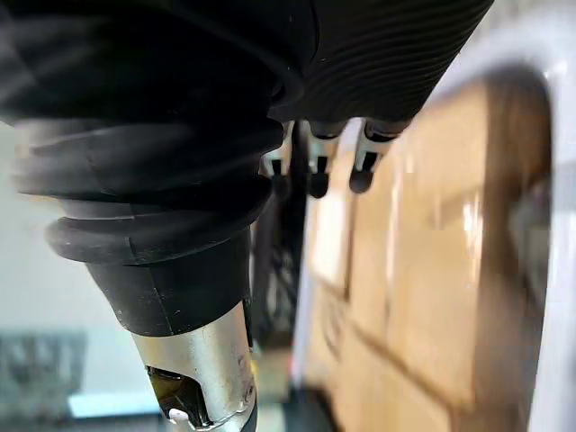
> depth of point x=261, y=17
[1] 4.5 centimeters
[2] 2.6 centimeters
[1] 4.5 centimeters
> depth of point x=465, y=32
[1] 1.0 centimeters
[2] 1.9 centimeters
[3] 6.0 centimeters
[4] 3.4 centimeters
[3] 6.0 centimeters
> depth of point x=319, y=160
[1] 7.7 centimeters
[2] 15.0 centimeters
[2] 15.0 centimeters
> depth of point x=159, y=314
[1] 17.0 centimeters
[2] 10.6 centimeters
[3] 6.6 centimeters
[4] 27.4 centimeters
[3] 6.6 centimeters
> depth of point x=211, y=324
[1] 4.6 centimeters
[2] 2.9 centimeters
[3] 7.3 centimeters
[3] 7.3 centimeters
> depth of point x=233, y=277
[1] 10.8 centimeters
[2] 4.7 centimeters
[3] 16.4 centimeters
[4] 7.1 centimeters
[4] 7.1 centimeters
